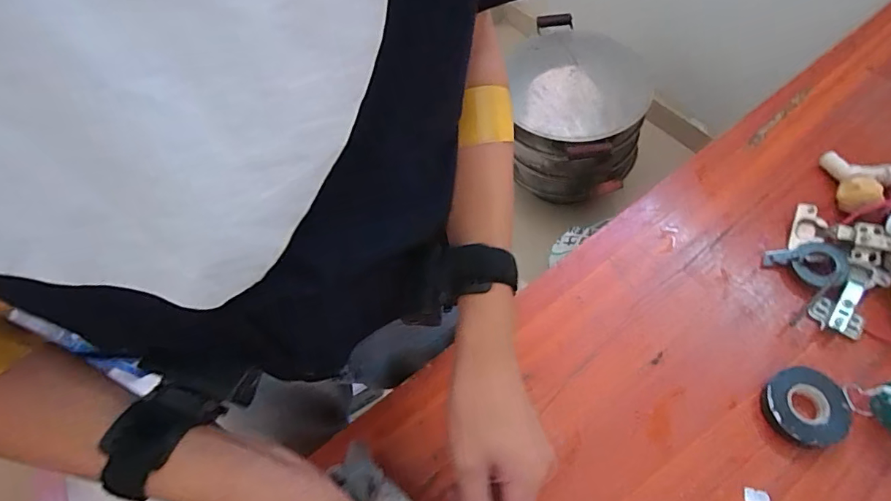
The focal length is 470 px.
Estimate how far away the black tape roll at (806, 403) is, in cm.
46.7
